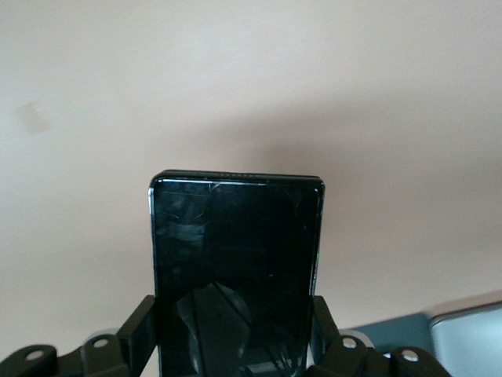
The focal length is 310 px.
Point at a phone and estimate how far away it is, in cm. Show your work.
Pixel: (236, 235)
Endpoints: (154, 273), (315, 273)
Apparent size = 315 - 154 = 161 px
Physical size ≈ 7.0 cm
Depth = focal length · physical size / apparent size = 310 · 7.0 / 161 = 13.5 cm
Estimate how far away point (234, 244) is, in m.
0.127
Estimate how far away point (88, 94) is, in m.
0.300
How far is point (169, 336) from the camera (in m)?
0.138
